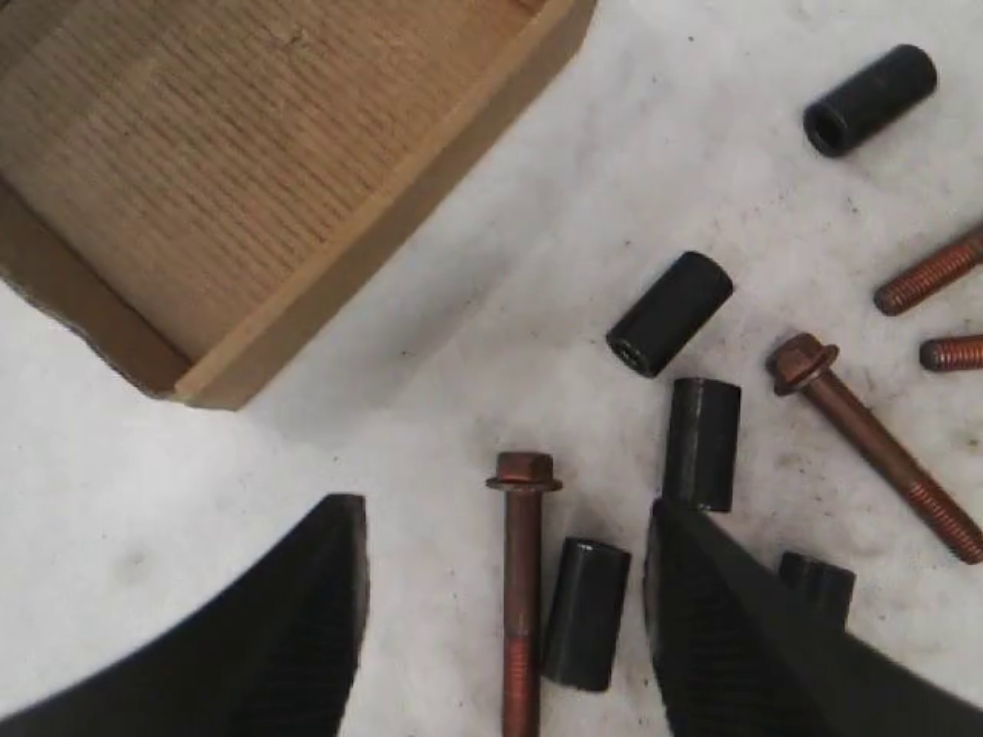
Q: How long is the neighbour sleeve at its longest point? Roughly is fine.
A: 4 cm
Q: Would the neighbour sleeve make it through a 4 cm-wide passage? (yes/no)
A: yes
